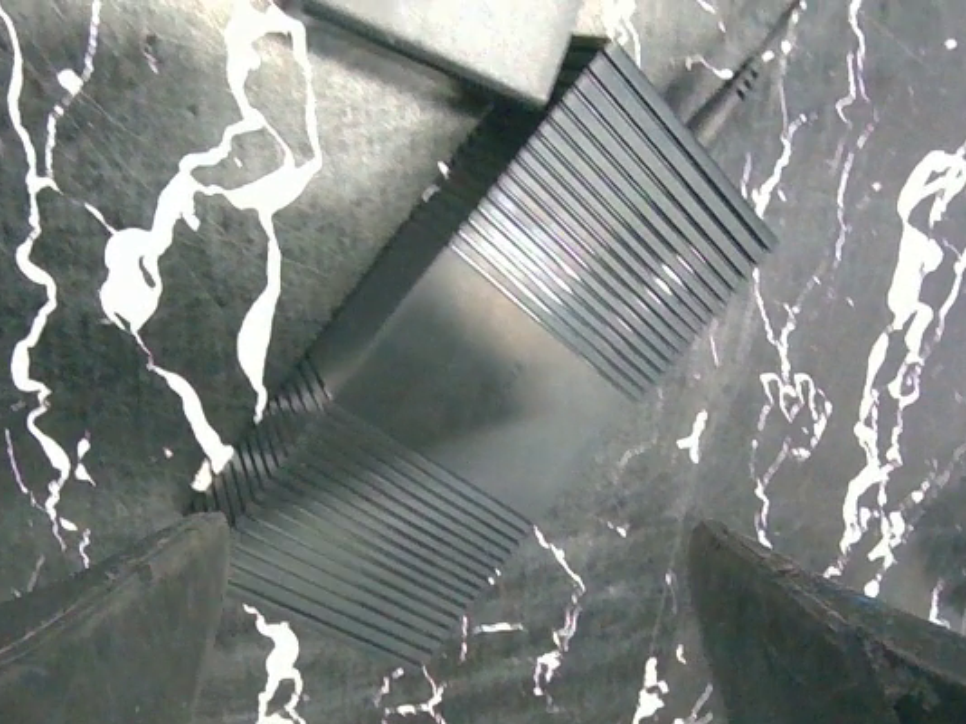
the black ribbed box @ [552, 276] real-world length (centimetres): 14
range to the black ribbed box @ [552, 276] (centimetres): 16
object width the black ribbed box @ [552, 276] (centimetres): 7
